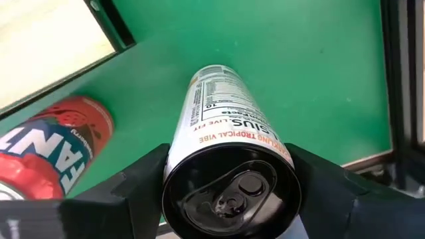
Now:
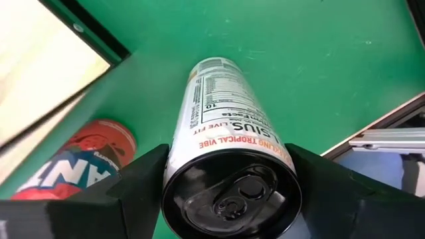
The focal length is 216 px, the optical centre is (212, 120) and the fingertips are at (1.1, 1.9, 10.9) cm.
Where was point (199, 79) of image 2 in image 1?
[200, 84]
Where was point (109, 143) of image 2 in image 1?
[89, 124]
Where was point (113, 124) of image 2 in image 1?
[96, 105]
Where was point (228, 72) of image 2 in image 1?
[228, 77]
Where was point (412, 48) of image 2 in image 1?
[380, 115]
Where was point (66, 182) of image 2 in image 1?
[36, 153]
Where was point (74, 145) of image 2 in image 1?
[52, 117]
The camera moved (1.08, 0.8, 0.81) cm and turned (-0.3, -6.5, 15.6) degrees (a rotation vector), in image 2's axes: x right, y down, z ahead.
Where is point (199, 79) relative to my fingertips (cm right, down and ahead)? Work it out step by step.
In image 1: (200, 84)
Lens distortion: small
Without the rotation = (200, 84) rotated by (0.3, 6.5, -15.6) degrees = (215, 84)
Parallax in x = 215 - 199 = 16 px
Pixels from centre = 215 - 212 = 3 px
Depth = (focal length × move right - pixels from centre × move ahead) / parallax = (216 × 1.08 - 3 × 0.81) / 16 = (233.28 - 2.43) / 16 = 230.85 / 16 = 14.4 cm
Right of the camera = (x - centre x) × depth / focal length = (199 - 212) × 14.4 / 216 = -0.9 cm
Down from the camera = (y - centre y) × depth / focal length = (79 - 120) × 14.4 / 216 = -2.7 cm
Offset = (right, down, depth) - fingertips = (-0.9, -2.7, 14.4) - (1.1, 1.9, 10.9) = (-2.0, -4.6, 3.5) cm
Between the fingers? no
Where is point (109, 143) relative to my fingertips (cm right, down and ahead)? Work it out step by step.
In image 1: (89, 124)
Lens distortion: small
Without the rotation = (89, 124) rotated by (0.3, 6.5, -15.6) degrees = (124, 151)
Parallax in x = 124 - 109 = 15 px
Pixels from centre = 124 - 212 = -88 px
Depth = (focal length × move right - pixels from centre × move ahead) / parallax = (216 × 1.08 - (-88) × 0.81) / 15 = (233.28 - (-71.28)) / 15 = 304.56 / 15 = 20.3 cm
Right of the camera = (x - centre x) × depth / focal length = (109 - 212) × 20.3 / 216 = -9.7 cm
Down from the camera = (y - centre y) × depth / focal length = (143 - 120) × 20.3 / 216 = 2.2 cm
Offset = (right, down, depth) - fingertips = (-9.7, 2.2, 20.3) - (1.1, 1.9, 10.9) = (-10.8, 0.3, 9.4) cm
Between the fingers? no
